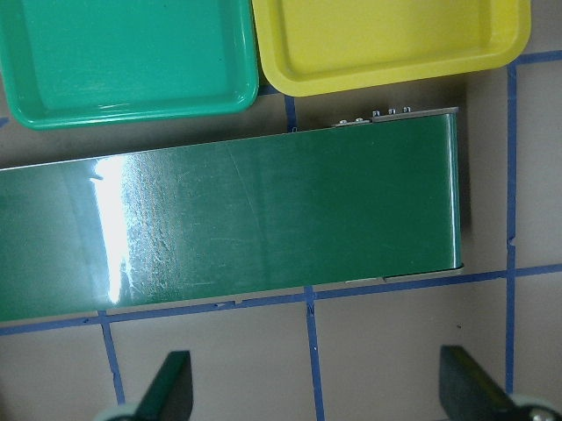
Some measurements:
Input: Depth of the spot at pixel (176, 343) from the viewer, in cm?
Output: Somewhere near 49 centimetres.
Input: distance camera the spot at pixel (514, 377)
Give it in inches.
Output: Roughly 20 inches.
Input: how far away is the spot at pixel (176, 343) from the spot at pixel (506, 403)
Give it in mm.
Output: Somewhere around 434 millimetres.
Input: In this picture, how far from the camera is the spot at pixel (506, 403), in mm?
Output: It's roughly 110 millimetres from the lens.
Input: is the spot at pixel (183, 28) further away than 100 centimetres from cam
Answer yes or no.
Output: no
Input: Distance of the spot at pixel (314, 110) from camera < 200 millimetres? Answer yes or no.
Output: no
